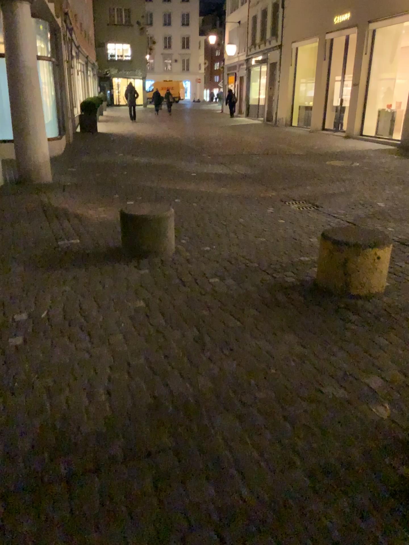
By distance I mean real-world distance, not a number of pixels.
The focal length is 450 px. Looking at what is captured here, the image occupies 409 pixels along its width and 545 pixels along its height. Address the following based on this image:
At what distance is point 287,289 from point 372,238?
0.71 m

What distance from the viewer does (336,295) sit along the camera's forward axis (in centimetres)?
328

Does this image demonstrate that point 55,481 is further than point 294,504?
Yes

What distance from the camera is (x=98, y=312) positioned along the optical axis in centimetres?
296

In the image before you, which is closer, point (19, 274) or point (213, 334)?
point (213, 334)

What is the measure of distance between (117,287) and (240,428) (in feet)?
5.70

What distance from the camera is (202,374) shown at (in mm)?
2281

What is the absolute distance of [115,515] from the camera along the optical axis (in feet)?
4.92

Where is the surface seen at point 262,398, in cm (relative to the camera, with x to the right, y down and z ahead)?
(27, 61, 209)

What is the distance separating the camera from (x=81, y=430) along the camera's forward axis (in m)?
1.90

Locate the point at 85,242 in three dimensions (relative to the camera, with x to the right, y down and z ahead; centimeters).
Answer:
(-115, -23, 441)

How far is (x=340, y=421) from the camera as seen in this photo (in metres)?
1.95

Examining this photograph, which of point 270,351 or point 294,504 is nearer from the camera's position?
point 294,504

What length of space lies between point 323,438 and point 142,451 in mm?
732

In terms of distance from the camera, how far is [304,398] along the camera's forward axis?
2.11 metres

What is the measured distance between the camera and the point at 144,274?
3.61 metres

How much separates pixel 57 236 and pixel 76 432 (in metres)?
3.06

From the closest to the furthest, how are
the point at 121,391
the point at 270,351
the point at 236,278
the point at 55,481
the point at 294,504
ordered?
the point at 294,504
the point at 55,481
the point at 121,391
the point at 270,351
the point at 236,278

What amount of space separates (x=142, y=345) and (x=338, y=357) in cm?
109

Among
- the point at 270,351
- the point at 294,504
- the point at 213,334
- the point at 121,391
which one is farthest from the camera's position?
the point at 213,334

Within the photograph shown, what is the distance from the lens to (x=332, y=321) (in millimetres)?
2898

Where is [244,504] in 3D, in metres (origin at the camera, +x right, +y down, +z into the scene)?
(0.14, 0.80, 1.53)

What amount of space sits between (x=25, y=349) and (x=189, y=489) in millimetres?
1363
